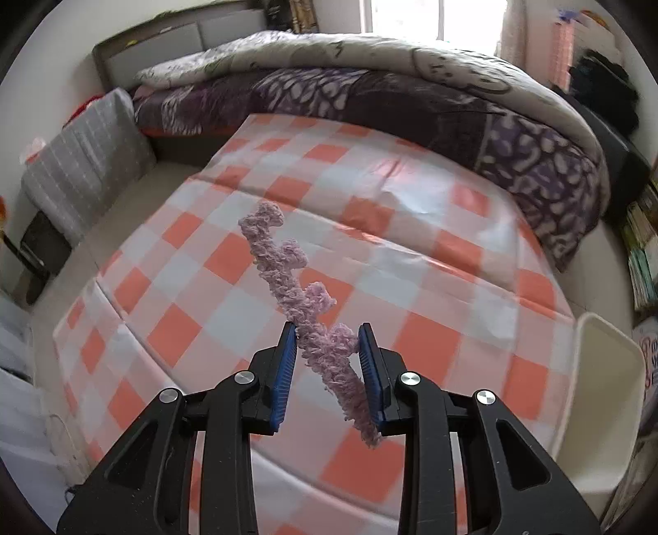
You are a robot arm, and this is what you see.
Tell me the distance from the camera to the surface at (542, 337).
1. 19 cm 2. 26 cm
1.
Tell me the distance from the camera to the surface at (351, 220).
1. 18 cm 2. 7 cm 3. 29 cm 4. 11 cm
3.
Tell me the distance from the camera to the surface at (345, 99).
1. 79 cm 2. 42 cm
2.
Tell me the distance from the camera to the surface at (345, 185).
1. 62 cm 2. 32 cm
2.
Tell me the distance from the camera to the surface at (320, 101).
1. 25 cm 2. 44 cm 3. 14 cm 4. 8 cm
2.
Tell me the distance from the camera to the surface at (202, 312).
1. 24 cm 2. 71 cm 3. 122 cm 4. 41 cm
1.
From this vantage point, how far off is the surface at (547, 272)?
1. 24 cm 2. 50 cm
1.
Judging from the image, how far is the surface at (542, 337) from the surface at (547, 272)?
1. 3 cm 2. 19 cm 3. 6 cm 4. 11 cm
4.
